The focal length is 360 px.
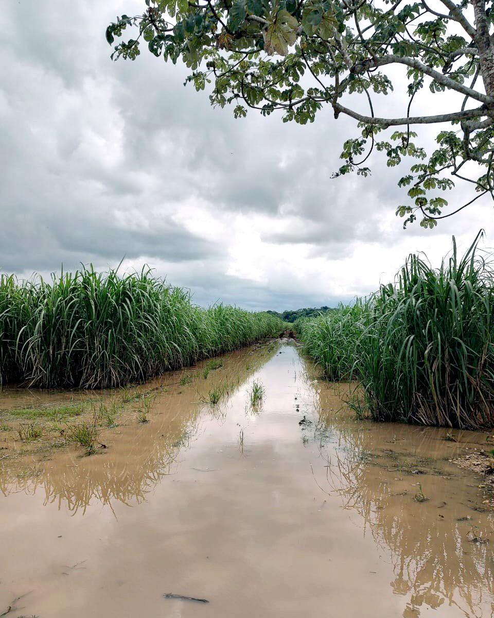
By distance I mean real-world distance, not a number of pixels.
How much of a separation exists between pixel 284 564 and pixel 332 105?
11.5ft

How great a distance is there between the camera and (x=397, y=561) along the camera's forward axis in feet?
4.86

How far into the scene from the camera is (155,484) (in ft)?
7.07

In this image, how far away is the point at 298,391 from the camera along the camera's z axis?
552 cm

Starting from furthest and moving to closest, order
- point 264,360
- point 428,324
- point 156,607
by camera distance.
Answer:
point 264,360 > point 428,324 > point 156,607

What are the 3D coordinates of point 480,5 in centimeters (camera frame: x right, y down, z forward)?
(189, -246, 291)

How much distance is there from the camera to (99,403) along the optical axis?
14.1 feet

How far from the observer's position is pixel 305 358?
1041cm

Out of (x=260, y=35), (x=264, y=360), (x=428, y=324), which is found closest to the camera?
(x=260, y=35)

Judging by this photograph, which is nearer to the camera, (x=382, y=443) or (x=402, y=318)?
(x=382, y=443)

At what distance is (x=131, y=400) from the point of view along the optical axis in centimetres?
445

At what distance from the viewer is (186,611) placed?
1204 millimetres

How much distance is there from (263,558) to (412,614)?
1.82 ft

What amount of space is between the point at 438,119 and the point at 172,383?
4870 millimetres

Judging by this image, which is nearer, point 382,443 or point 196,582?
point 196,582

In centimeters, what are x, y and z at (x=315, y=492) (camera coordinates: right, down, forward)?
(39, 106, 208)

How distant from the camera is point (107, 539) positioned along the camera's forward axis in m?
1.60

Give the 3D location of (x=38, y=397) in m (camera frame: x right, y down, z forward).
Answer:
(-2.71, 1.16, 4.69)

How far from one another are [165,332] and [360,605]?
5581 millimetres

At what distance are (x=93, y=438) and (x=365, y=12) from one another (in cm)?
502

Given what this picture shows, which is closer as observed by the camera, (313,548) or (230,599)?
(230,599)

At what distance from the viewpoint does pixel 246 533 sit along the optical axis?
65.1 inches

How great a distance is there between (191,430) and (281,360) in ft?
22.0
